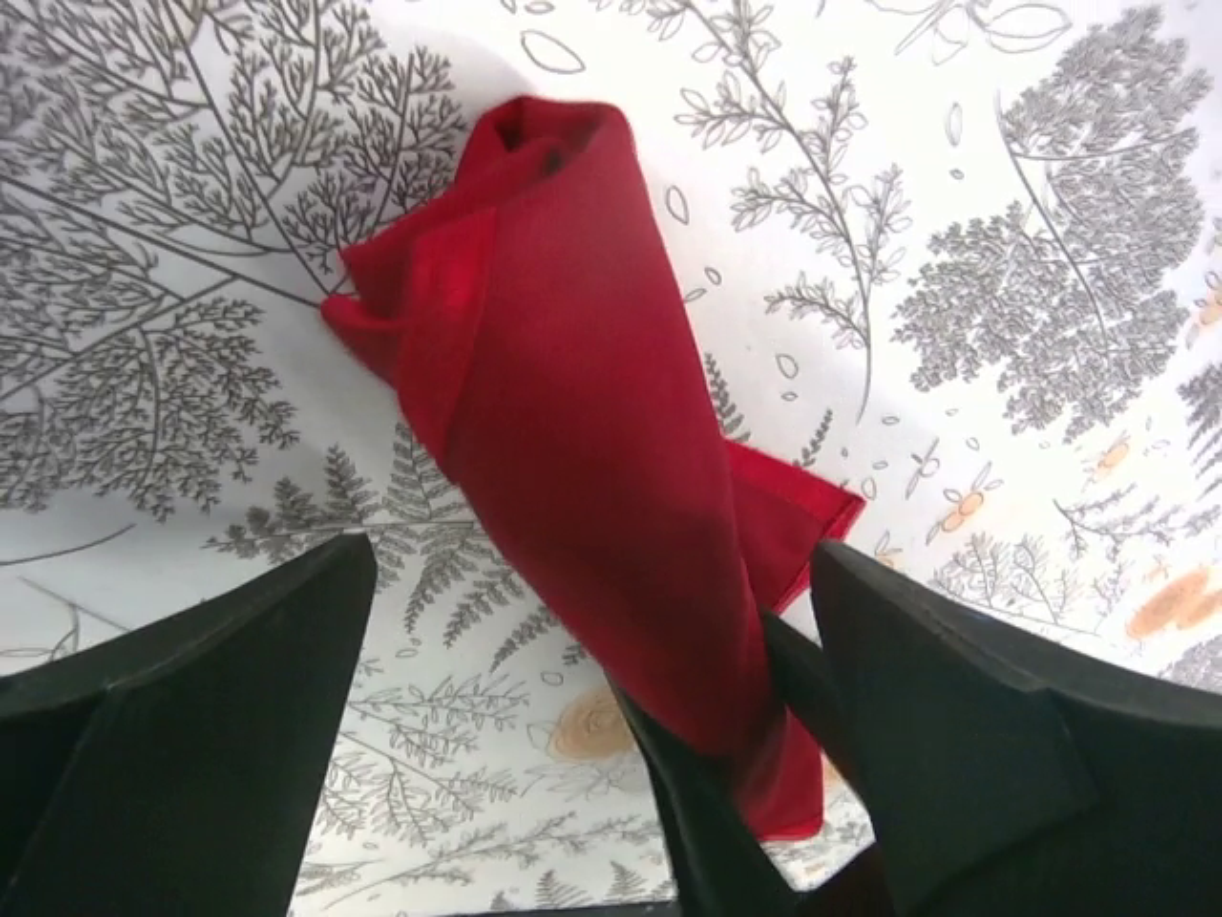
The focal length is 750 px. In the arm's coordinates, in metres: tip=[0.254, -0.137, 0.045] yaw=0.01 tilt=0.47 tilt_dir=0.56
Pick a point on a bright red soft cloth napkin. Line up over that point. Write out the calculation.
Bright red soft cloth napkin: at (516, 306)
Going straight down, the gripper lands at: (589, 556)
Error right in the picture ≈ -0.012 m
Error up in the picture ≈ 0.057 m
Picture right, in the arm's axes = (cos(yaw), sin(yaw)) = (cos(0.01), sin(0.01)) = (1.000, 0.010)
Picture up, in the arm's axes = (-sin(yaw), cos(yaw)) = (-0.010, 1.000)
Move = error right × picture right + error up × picture up = -0.012 × (1.000, 0.010) + 0.057 × (-0.010, 1.000) = (-0.013, 0.057) m
Goal = tip + move = (0.254, -0.137) + (-0.013, 0.057) = (0.241, -0.080) m
Distance to move = √((-0.013)² + 0.057²) = 0.058 m
Already lined up (within 0.02 m)? 0.058 ≥ 0.02, so no
